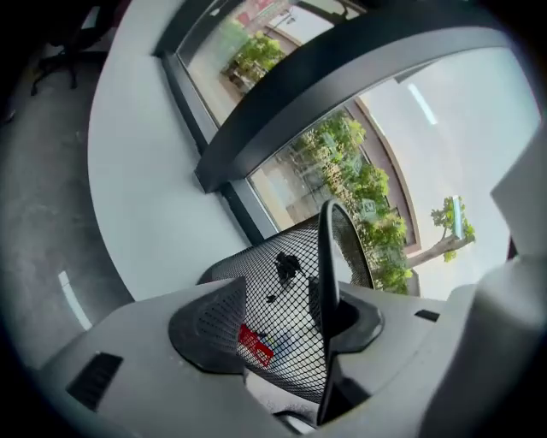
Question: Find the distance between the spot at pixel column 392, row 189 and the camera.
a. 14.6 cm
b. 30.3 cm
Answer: b. 30.3 cm

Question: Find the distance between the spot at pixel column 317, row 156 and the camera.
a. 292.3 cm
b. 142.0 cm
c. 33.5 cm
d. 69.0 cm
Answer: c. 33.5 cm

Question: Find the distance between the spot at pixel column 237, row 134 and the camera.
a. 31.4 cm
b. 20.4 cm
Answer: b. 20.4 cm

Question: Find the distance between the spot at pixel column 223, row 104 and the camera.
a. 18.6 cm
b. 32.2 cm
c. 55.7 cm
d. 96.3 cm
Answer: b. 32.2 cm

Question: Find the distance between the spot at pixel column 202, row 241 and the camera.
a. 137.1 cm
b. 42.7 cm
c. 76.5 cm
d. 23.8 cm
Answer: d. 23.8 cm

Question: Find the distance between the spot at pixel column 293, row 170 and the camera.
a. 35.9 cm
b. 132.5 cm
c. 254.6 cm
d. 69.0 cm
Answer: a. 35.9 cm

